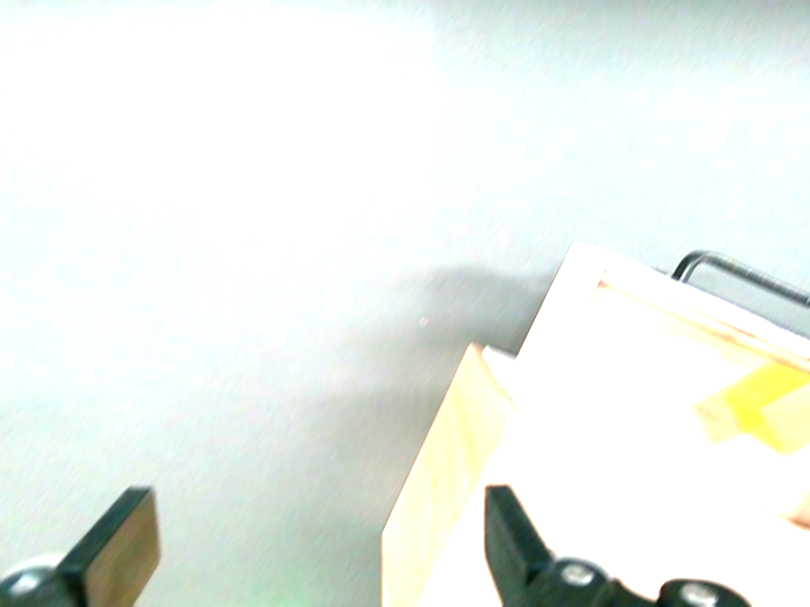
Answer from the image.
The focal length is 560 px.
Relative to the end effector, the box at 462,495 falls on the right.
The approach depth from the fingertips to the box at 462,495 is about 28.2 centimetres.
